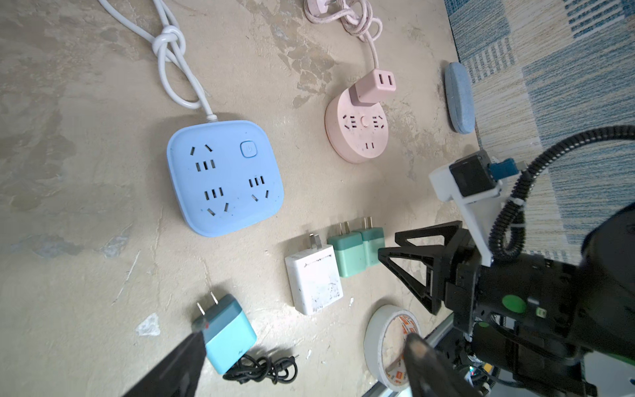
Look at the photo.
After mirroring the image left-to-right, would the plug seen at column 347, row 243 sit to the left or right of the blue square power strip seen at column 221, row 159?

left

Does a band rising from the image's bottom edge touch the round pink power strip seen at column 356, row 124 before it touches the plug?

no

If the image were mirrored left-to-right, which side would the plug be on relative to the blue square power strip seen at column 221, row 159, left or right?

left

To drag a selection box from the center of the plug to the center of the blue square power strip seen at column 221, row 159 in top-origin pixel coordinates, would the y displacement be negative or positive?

negative

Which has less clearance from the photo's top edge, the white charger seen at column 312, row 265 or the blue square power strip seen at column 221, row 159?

the blue square power strip

